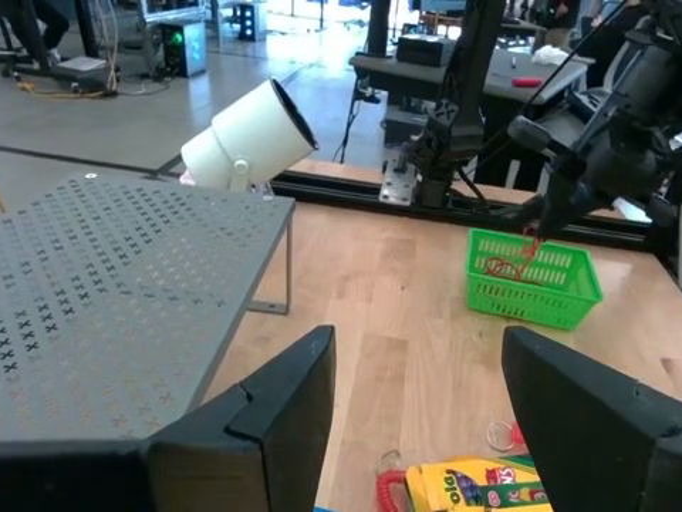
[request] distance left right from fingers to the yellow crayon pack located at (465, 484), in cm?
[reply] Something like 5 cm to the right.
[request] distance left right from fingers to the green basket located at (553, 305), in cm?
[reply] Something like 18 cm to the right.
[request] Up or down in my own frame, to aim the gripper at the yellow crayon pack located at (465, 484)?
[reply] It's down in the gripper's frame.
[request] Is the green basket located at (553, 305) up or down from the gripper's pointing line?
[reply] It's down.
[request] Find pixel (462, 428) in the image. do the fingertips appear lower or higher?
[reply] In the image, the fingertips appear higher than pixel (462, 428).
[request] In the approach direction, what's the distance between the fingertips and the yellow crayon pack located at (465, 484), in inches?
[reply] Something like 6 in.
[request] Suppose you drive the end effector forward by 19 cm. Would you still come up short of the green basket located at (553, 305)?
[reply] yes
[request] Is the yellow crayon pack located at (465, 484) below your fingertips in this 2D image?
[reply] Yes.
